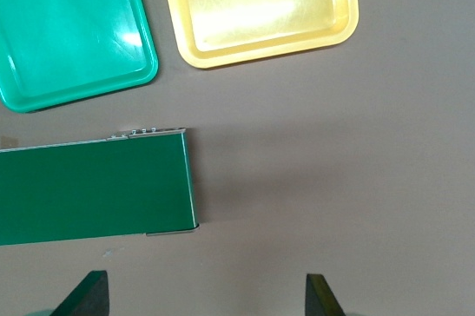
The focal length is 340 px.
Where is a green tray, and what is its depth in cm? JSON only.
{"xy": [57, 28], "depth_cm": 51.1}
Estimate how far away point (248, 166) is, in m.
0.566
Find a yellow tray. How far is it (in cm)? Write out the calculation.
Pixel: (256, 2)
Opposite edges: (168, 9), (358, 9)
Apparent size = 358 - 168 = 190 px
Actual size: about 27.3 cm
Distance = focal length * actual size / apparent size = 340 * 27.3 / 190 = 48.9 cm
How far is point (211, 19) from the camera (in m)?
0.506
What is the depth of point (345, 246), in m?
0.603
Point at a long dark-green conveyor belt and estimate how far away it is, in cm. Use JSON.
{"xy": [66, 197], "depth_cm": 50.6}
